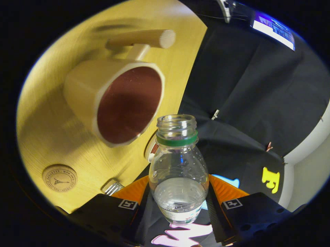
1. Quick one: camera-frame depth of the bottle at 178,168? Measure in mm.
approximately 91 millimetres
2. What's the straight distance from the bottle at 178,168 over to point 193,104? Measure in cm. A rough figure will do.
approximately 107 centimetres
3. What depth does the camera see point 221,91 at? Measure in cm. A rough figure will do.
approximately 88 centimetres
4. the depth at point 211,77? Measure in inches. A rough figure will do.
approximately 34 inches
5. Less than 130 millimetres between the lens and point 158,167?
yes
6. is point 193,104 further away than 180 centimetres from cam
no
